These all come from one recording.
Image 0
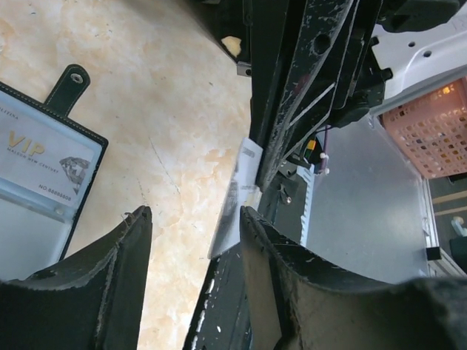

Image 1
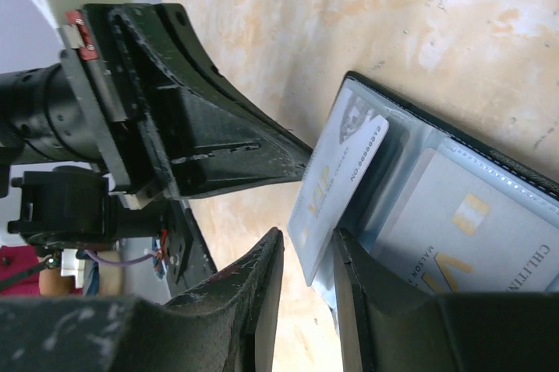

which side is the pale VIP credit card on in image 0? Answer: Left.
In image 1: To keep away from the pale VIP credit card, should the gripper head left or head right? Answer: Left.
